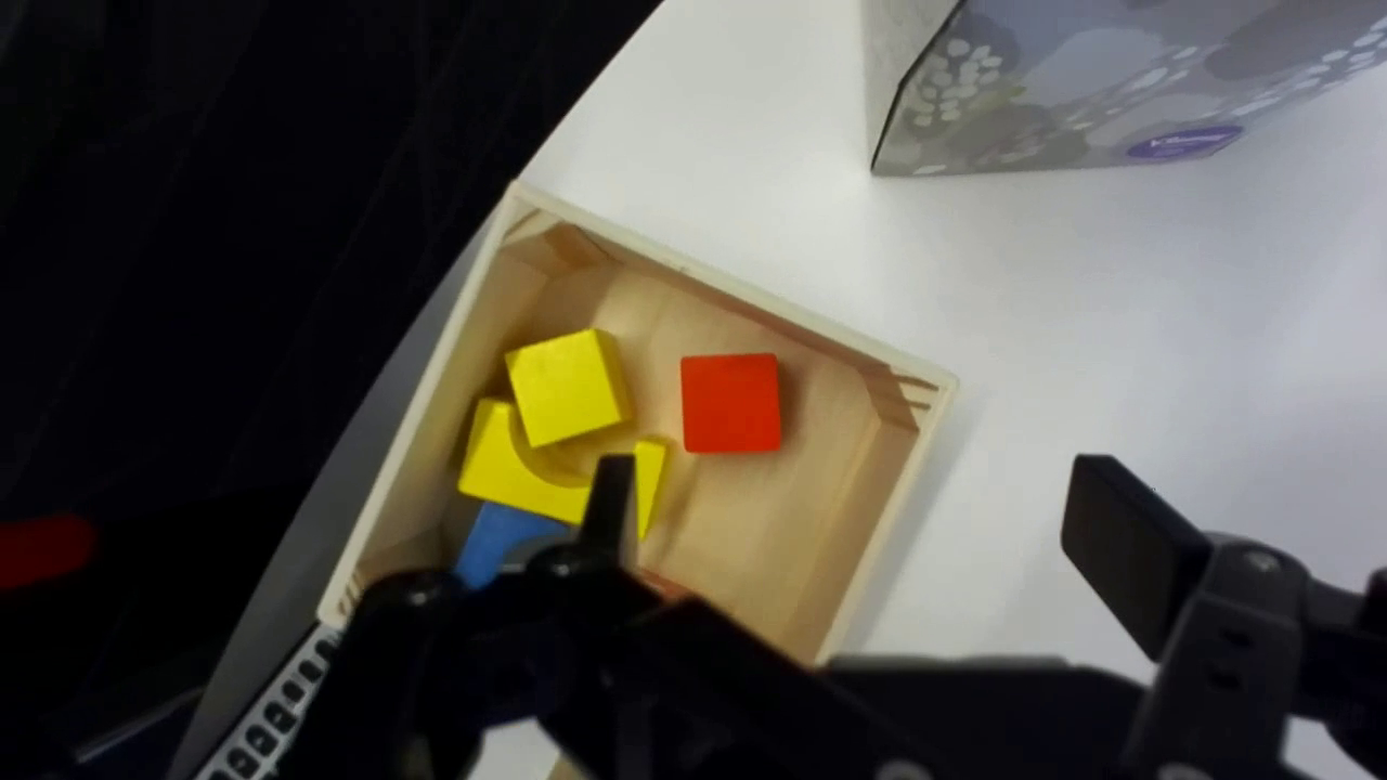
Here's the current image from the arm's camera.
**To pick up the red block @ x=729, y=382, how wide is it across? (Unit: cm) Just the number.**
2.8

**Distance of the yellow block @ x=566, y=369 from the lens? (Unit: cm) Just the number.**
23.7

